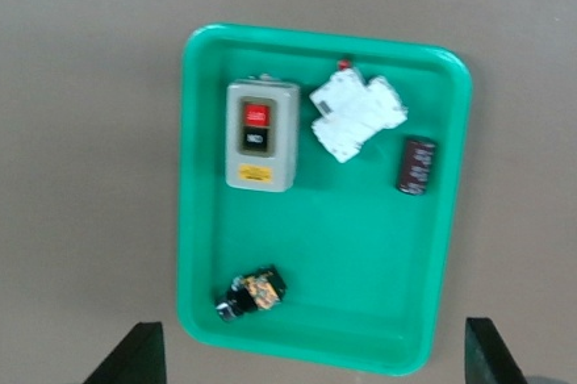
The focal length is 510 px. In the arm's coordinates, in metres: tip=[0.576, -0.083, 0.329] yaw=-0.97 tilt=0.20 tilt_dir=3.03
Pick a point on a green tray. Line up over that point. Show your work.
Green tray: at (318, 329)
Spot straight below the gripper: (381, 128)
Gap right in the image ≈ -0.069 m
Gap up in the image ≈ -0.225 m
Image right, in the arm's axes = (cos(yaw), sin(yaw)) = (cos(-0.97), sin(-0.97)) = (0.565, -0.825)
Image up, in the arm's axes = (-sin(yaw), cos(yaw)) = (0.825, 0.565)
Move = gap right × image right + gap up × image up = -0.069 × (0.565, -0.825) + (-0.225) × (0.825, 0.565) = (-0.225, -0.070) m
Goal = tip + move = (0.576, -0.083) + (-0.225, -0.070) = (0.351, -0.153) m
Distance to move = √((-0.225)² + (-0.070)²) = 0.236 m
Lined up before the move (within 0.02 m)? 0.236 ≥ 0.02, so no
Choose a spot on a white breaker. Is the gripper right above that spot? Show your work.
White breaker: at (352, 112)
Spot straight below the gripper: (381, 128)
Gap right in the image ≈ -0.025 m
Gap up in the image ≈ 0.013 m
Image right, in the arm's axes = (cos(yaw), sin(yaw)) = (cos(-0.97), sin(-0.97)) = (0.565, -0.825)
Image up, in the arm's axes = (-sin(yaw), cos(yaw)) = (0.825, 0.565)
Move = gap right × image right + gap up × image up = -0.025 × (0.565, -0.825) + 0.013 × (0.825, 0.565) = (-0.003, 0.028) m
Goal = tip + move = (0.576, -0.083) + (-0.003, 0.028) = (0.573, -0.055) m
Distance to move = √((-0.003)² + 0.028²) = 0.028 m
Lined up (within 0.02 m)? 0.028 ≥ 0.02, so no
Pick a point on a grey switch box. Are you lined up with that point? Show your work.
Grey switch box: at (260, 137)
Spot straight below the gripper: (381, 128)
Gap right in the image ≈ -0.105 m
Gap up in the image ≈ -0.006 m
Image right, in the arm's axes = (cos(yaw), sin(yaw)) = (cos(-0.97), sin(-0.97)) = (0.565, -0.825)
Image up, in the arm's axes = (-sin(yaw), cos(yaw)) = (0.825, 0.565)
Move = gap right × image right + gap up × image up = -0.105 × (0.565, -0.825) + (-0.006) × (0.825, 0.565) = (-0.064, 0.083) m
Goal = tip + move = (0.576, -0.083) + (-0.064, 0.083) = (0.512, 0.000) m
Distance to move = √((-0.064)² + 0.083²) = 0.105 m
Lined up (within 0.02 m)? 0.105 ≥ 0.02, so no
